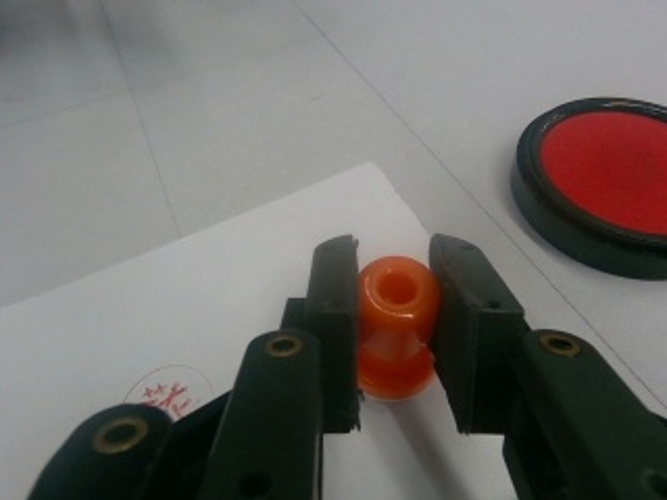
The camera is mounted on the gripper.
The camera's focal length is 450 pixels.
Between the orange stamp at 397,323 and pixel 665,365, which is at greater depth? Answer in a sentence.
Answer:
Depth comparison of the orange stamp at 397,323 and pixel 665,365: the farther is pixel 665,365.
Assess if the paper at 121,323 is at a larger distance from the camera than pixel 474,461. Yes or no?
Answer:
Yes.
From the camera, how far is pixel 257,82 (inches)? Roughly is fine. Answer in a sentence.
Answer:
The distance from the camera to pixel 257,82 is 8in.
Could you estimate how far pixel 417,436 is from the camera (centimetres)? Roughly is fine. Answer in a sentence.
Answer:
From the viewpoint of this photo, pixel 417,436 is 11cm away.
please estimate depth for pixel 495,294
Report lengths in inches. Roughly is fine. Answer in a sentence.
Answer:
From the lens, pixel 495,294 is about 3in away.
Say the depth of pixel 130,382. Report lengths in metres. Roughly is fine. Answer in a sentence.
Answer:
The distance from the camera to pixel 130,382 is 0.12m.
